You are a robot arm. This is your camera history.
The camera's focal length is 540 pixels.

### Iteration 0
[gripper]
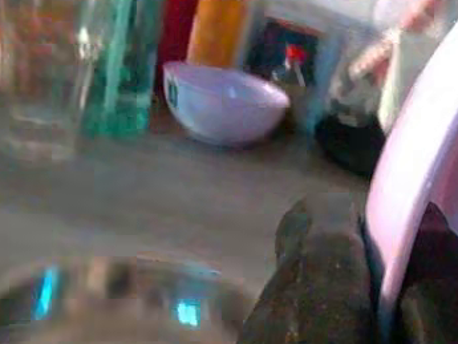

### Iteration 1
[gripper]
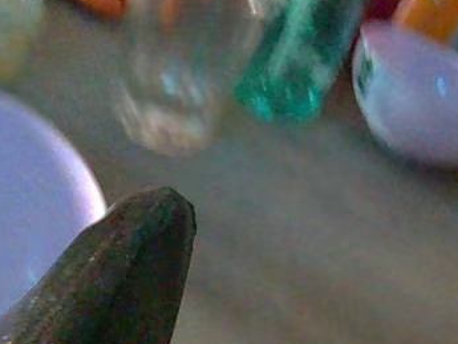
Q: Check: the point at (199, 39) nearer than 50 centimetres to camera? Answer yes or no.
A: Yes.
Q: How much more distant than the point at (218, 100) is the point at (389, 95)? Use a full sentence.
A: The additional distance from the camera to the point at (389, 95), beyond the point at (218, 100), is 7.3 centimetres.
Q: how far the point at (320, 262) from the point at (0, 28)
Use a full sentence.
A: The distance separating the point at (320, 262) and the point at (0, 28) is roughly 18.3 centimetres.
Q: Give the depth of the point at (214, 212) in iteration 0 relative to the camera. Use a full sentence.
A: The picture puts the point at (214, 212) in iteration 0 at a depth of 41.5 centimetres.
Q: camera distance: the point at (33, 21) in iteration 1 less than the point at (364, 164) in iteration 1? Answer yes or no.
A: Yes.
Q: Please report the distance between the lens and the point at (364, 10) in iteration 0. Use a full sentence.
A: By my estimate, the point at (364, 10) in iteration 0 is 70.1 centimetres from the camera.
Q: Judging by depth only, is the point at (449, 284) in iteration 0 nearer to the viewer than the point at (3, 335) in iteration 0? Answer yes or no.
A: Yes.
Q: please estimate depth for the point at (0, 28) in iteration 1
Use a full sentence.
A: The distance from the camera to the point at (0, 28) in iteration 1 is 25.9 centimetres.
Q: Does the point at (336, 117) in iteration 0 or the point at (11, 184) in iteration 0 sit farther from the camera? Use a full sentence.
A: Of the two, the point at (336, 117) in iteration 0 and the point at (11, 184) in iteration 0, the farther is the point at (336, 117) in iteration 0.
